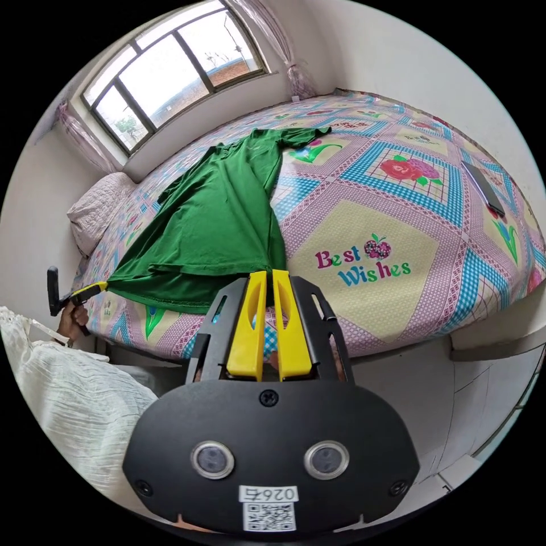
Would you say the spot at pixel (300, 260) lies more than 510 millimeters from where the camera is? Return a boolean.

False

Say the depth of the spot at pixel (132, 306). Give it in millimetres. Roughly is fine.

In camera coordinates, the spot at pixel (132, 306) has a depth of 340 millimeters.

Which is closer: the spot at pixel (253, 137), the spot at pixel (390, 279)?

The spot at pixel (253, 137) and the spot at pixel (390, 279) differ in depth, and the closer of them is the spot at pixel (390, 279).

Camera-wise, the spot at pixel (331, 189) or the spot at pixel (272, 169), which is closer?

In this photo, of the spot at pixel (331, 189) and the spot at pixel (272, 169), the one closer to the camera is the spot at pixel (331, 189).

How distant is the spot at pixel (253, 137) from the spot at pixel (272, 169) (millimetres)? Roughly is fine.

The distance from the spot at pixel (272, 169) to the spot at pixel (253, 137) is 370 millimeters.

Where along the depth axis is the spot at pixel (216, 218), counting from the camera (millimetres)? Roughly is fine.

Seen from the camera, the spot at pixel (216, 218) lies at a depth of 324 millimeters.

